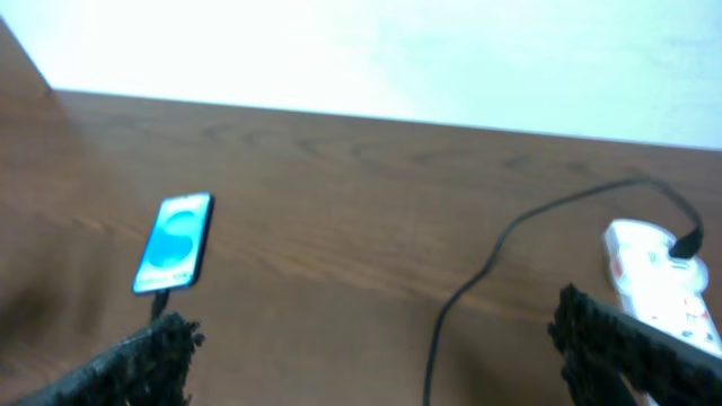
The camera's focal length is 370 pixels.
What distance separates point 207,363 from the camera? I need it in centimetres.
36.2 cm.
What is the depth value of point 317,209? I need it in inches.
20.0 in.
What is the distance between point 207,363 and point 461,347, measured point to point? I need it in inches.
9.9 in.
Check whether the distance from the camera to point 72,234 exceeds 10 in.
Yes.
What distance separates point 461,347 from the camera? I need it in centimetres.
35.5 cm.
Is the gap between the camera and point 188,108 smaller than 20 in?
No.
